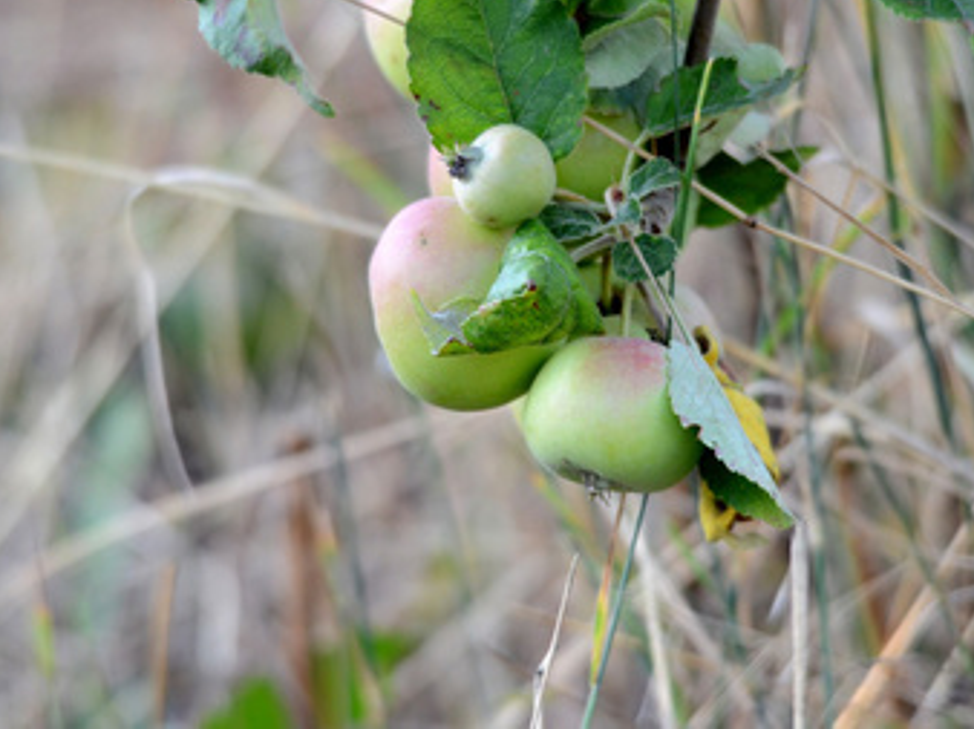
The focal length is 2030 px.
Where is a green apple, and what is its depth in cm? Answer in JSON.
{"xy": [439, 280], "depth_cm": 51.7}
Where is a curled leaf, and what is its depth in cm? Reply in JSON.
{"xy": [718, 476], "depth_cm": 52.2}
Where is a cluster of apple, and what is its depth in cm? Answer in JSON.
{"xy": [465, 255], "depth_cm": 52.1}
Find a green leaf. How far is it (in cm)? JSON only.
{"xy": [494, 47], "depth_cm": 51.9}
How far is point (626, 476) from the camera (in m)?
0.508
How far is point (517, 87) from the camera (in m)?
0.522
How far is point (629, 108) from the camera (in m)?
0.562
